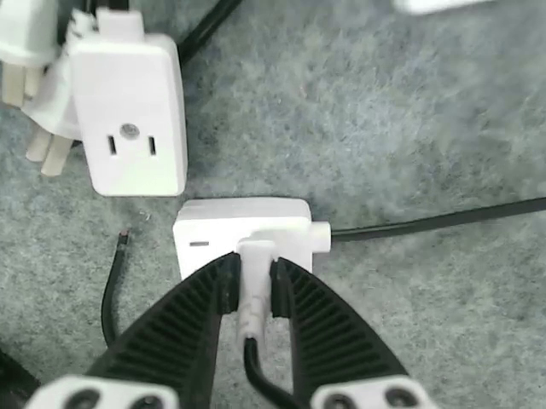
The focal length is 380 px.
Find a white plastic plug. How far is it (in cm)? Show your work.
Position in the image: (125, 68)
Edge pixels: (76, 107), (183, 98)
Apparent size = sqrt((183 - 76)^2 + (107 - 98)^2) = 107 px
Physical size: about 3.1 cm
Depth = focal length * physical size / apparent size = 380 * 3.1 / 107 = 11.0 cm
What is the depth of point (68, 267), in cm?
16.3
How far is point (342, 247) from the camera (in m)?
0.158
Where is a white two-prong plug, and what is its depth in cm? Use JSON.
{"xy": [52, 111], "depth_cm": 12.1}
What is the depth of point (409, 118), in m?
0.138
